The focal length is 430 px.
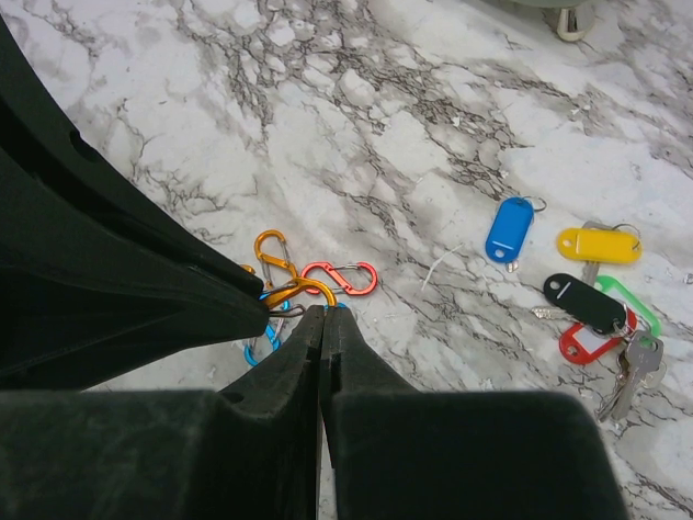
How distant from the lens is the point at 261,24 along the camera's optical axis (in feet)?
1.242

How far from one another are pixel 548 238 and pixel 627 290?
0.056 m

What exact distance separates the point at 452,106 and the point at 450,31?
76mm

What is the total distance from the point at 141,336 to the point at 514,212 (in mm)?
240

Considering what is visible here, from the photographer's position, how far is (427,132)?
322 mm

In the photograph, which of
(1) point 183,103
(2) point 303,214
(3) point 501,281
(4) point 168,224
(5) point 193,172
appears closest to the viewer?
(4) point 168,224

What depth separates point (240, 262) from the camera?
0.303 meters

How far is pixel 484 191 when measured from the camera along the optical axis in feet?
0.985

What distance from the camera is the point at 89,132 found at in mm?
359

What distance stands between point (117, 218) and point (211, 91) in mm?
286

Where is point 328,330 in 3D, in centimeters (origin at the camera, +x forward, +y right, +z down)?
(11.6, -0.5, 1.9)

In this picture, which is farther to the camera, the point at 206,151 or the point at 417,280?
the point at 206,151

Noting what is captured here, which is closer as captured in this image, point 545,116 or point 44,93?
point 44,93

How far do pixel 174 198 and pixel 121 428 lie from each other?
1.055ft

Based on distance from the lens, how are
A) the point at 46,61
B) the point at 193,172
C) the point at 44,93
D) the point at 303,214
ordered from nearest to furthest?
the point at 44,93 < the point at 303,214 < the point at 193,172 < the point at 46,61

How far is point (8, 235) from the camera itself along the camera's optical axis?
0.247ft

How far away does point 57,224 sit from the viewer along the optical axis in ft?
0.288

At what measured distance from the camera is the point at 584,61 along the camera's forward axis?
32.8cm

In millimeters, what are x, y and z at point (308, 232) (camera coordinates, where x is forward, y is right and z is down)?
(305, -27, -20)

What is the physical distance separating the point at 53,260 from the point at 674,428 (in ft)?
0.989

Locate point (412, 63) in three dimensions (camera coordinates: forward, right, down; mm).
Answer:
(345, 53, -158)

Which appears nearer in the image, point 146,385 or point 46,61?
point 146,385

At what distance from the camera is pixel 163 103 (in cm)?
36.1
